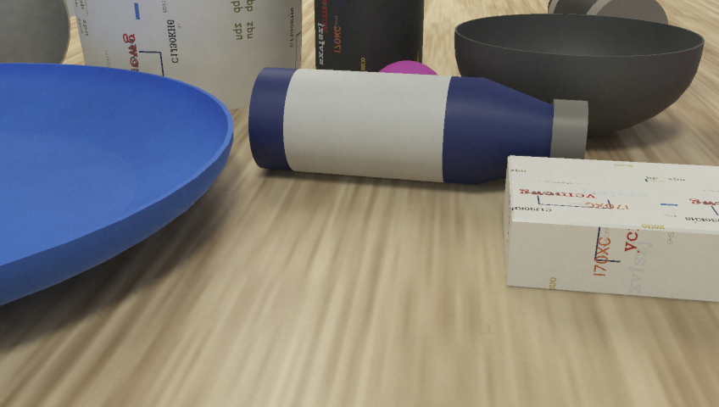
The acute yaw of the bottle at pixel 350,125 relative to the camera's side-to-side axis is 12°.
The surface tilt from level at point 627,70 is 87°.
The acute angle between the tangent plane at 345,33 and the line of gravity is 0°.
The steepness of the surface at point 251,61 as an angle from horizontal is 87°.
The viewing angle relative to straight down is 67°.
